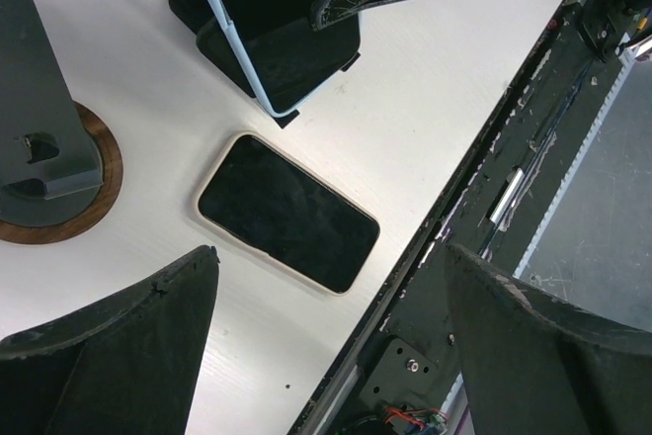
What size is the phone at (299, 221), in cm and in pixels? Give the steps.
True span ≈ 14.4 cm
Edges: (216, 168), (364, 263)
Span in pixels = √((364 - 216)² + (263 - 168)²) = 176 px
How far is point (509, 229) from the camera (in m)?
0.46
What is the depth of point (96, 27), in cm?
27.2
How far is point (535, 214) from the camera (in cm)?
47.5
